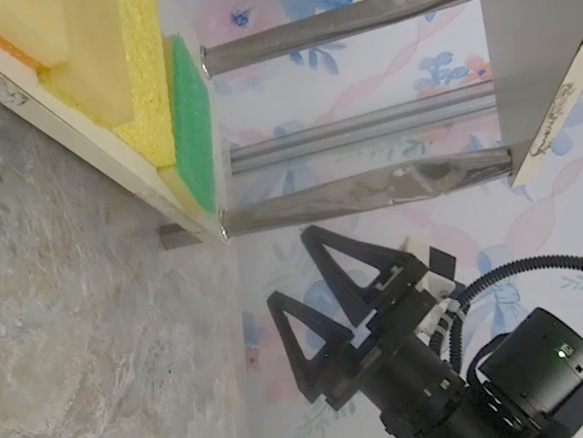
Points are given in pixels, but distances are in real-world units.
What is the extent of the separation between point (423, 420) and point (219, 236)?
0.260 m

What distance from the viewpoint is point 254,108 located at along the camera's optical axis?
3.069ft

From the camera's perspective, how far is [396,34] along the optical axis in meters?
0.854

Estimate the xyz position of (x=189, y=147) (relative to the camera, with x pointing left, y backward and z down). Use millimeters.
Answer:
(89, -507, -51)

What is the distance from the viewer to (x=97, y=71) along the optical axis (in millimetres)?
349

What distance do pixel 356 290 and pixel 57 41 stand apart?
22.3 centimetres

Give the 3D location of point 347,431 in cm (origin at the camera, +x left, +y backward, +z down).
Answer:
(-7.8, -81.7, 28.9)

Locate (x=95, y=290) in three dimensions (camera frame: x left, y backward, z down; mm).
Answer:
(154, -442, 54)

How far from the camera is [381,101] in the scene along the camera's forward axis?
967 millimetres

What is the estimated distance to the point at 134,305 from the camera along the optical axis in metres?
0.500

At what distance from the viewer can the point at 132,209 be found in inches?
21.17

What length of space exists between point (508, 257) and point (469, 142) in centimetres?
18.2

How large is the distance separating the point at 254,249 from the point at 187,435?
43.7 centimetres

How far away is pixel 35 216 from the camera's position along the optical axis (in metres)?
0.387

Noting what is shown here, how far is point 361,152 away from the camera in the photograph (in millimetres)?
988

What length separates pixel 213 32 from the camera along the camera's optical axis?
79.5cm
